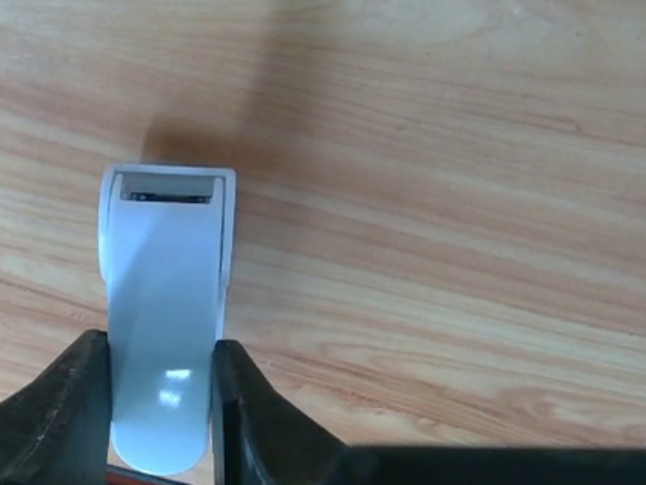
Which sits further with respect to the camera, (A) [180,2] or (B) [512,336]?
(B) [512,336]

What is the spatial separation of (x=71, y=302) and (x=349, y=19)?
104mm

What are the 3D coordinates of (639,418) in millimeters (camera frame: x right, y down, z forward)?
(88, 50, 208)

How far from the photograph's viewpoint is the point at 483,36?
14.4cm

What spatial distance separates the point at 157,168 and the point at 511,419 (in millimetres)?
133

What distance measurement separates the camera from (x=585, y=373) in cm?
19.7

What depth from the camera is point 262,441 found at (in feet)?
0.273

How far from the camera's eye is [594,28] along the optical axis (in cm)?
14.5

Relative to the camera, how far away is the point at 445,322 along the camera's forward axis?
185 millimetres

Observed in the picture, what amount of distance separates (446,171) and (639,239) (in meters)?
0.050

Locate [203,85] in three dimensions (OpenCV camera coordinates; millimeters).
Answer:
(-27, -35, 145)

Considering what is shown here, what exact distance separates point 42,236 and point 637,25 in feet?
0.461

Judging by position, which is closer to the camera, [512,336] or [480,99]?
[480,99]

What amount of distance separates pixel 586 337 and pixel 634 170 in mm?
49

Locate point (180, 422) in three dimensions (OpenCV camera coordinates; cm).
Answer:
(-3.0, 3.8, 13.7)

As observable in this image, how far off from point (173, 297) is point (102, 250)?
0.66 inches

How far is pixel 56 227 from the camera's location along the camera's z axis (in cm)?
16.2

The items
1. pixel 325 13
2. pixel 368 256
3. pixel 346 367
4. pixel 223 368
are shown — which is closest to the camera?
pixel 223 368

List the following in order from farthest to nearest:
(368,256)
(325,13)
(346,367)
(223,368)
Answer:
(346,367), (368,256), (325,13), (223,368)

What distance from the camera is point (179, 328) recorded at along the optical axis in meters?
0.129

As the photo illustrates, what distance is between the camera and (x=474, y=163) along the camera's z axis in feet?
0.525

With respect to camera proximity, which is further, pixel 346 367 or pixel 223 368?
pixel 346 367

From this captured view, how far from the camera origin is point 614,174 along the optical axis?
164 millimetres
